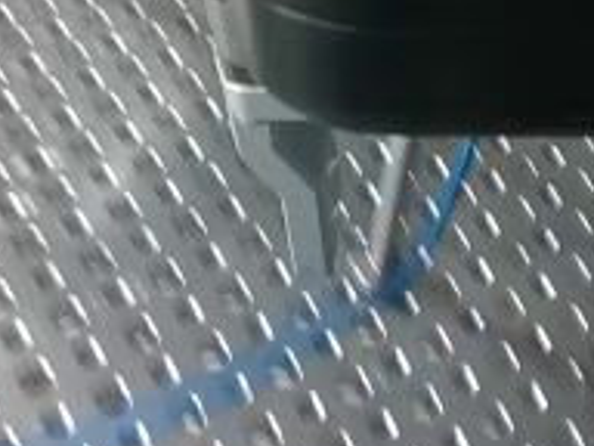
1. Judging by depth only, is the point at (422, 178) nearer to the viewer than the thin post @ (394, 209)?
no
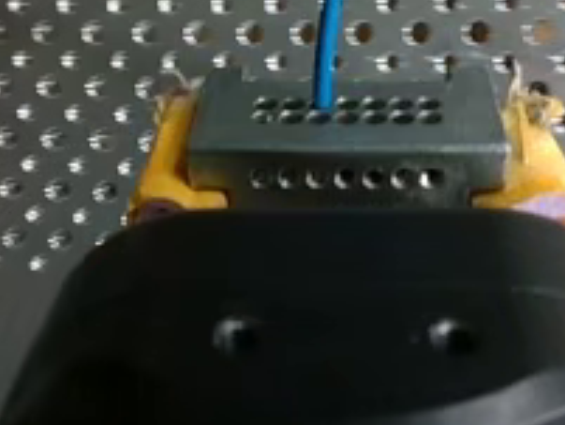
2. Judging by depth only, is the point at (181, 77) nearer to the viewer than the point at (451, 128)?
no
